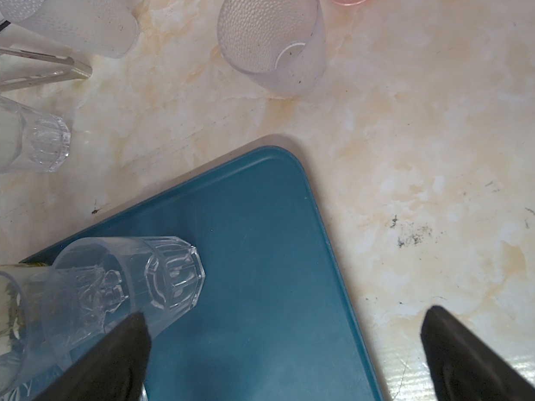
In this wrist-cam shot, is the frosted tumbler @ [54, 0] right of the fingers? no
How far left/right must the TCP travel to sit in line with the teal tray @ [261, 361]? Use centimetres. left: 2.3
Teleop check — nudging the hand 20 cm forward, would it still be short of the teal tray? no
How far ahead, along the approach direction, is the frosted tumbler @ [54, 0] from the gripper fingers? Use centimetres. 20.8
